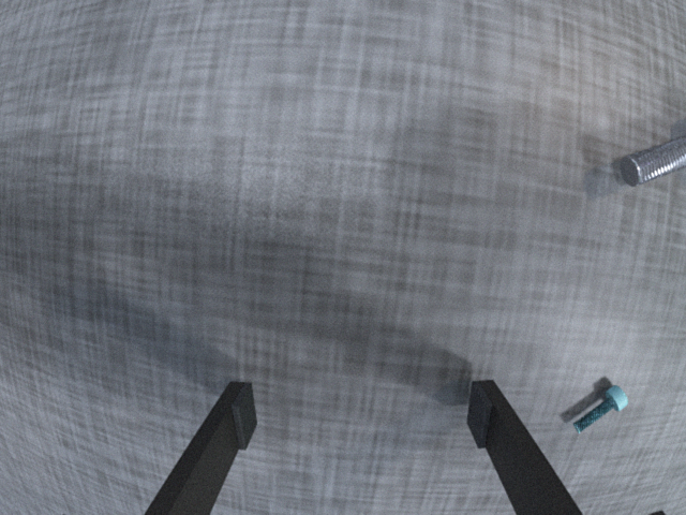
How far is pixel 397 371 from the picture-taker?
115 mm

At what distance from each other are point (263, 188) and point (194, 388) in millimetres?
74

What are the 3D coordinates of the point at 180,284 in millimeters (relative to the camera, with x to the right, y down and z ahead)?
(-53, 9, 116)

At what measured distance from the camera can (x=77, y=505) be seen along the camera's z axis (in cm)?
14.3

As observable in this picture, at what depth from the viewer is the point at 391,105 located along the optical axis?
10.4cm

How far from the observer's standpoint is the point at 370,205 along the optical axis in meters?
0.108

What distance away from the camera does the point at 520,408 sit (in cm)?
11.5

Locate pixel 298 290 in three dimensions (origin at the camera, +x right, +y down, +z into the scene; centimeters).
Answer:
(-1.3, 1.0, 11.4)

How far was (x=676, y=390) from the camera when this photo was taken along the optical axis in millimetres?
110

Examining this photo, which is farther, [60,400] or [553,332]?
[60,400]

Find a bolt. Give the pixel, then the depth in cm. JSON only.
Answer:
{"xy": [604, 407], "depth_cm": 10.7}

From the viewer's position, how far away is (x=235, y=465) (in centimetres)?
12.6

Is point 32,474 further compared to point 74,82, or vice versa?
point 32,474

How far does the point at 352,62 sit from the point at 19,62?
15.0cm

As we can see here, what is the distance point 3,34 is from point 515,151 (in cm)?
22.9

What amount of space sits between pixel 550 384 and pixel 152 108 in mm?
165

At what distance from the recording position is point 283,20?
101 millimetres
